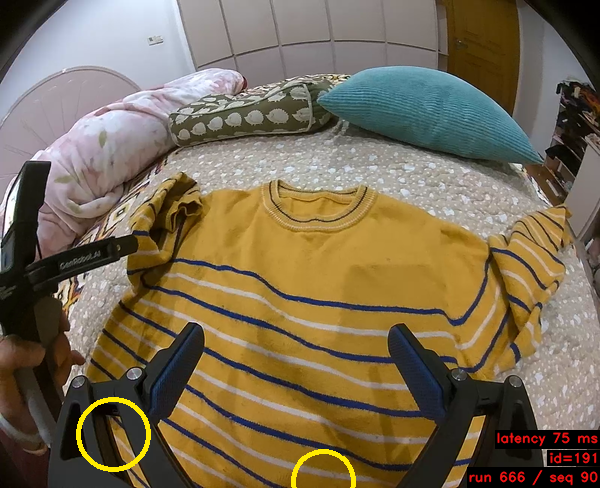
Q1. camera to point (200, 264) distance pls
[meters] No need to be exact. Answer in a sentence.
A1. It's 0.24 meters away.

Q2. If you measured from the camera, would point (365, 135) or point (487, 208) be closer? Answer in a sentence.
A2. It's point (487, 208).

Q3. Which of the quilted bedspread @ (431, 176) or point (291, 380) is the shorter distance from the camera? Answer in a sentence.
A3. Point (291, 380) sits closer.

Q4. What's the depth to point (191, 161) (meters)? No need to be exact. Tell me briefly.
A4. Roughly 0.45 meters.

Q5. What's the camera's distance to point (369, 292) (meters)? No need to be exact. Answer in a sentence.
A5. It's 0.19 meters away.

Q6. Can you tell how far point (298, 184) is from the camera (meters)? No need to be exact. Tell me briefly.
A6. Roughly 0.33 meters.

